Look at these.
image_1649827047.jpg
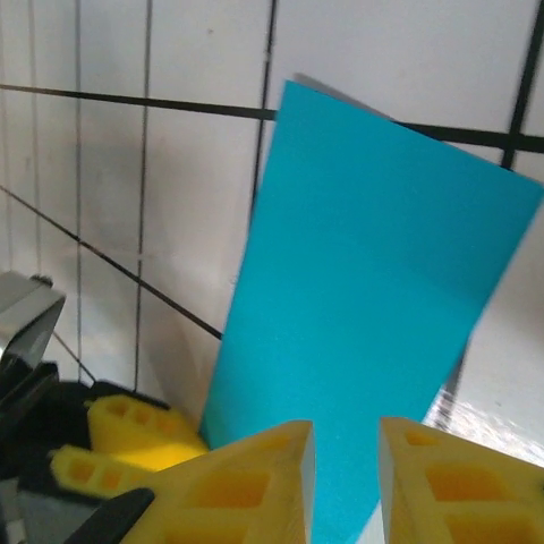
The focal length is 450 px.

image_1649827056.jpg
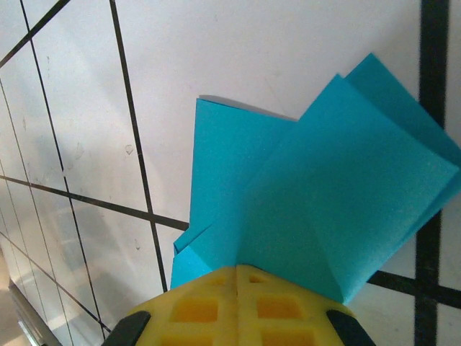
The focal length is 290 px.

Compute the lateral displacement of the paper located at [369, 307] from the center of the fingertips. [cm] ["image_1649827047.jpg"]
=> Right 0.9 cm.
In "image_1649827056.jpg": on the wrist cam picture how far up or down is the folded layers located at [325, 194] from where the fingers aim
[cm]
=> Up 4.0 cm.
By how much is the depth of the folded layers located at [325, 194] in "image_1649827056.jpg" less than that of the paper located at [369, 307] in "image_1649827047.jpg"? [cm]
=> 8.4 cm.
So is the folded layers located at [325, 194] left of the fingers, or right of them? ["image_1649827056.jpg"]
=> Right.
